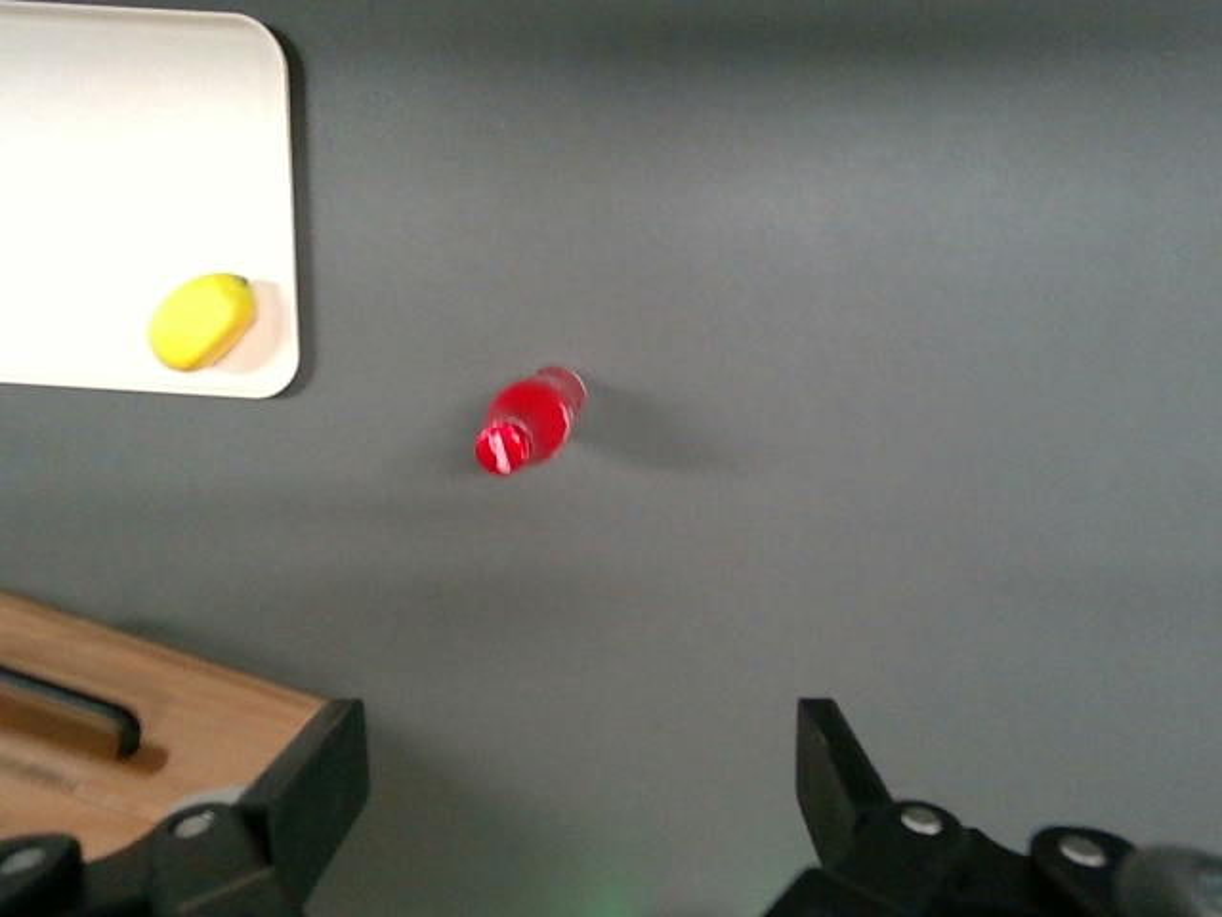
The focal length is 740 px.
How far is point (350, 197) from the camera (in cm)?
53.3
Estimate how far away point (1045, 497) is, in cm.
56.7
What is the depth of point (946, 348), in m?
0.544
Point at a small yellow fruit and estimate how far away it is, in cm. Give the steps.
Location: (205, 316)
Edges: (160, 361), (244, 277)
Size in the image = sqrt((244 - 160)^2 + (361 - 277)^2) = 119 px
Physical size ≈ 8.3 cm
Distance from the camera = focal length * physical size / size in the image = 740 * 8.3 / 119 = 51.6 cm
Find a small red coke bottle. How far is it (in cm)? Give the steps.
Location: (531, 415)
Edges: (501, 392), (558, 448)
Size in the image = sqrt((558 - 501)^2 + (448 - 392)^2) = 80 px
Physical size ≈ 4.7 cm
Distance from the camera = focal length * physical size / size in the image = 740 * 4.7 / 80 = 43.5 cm
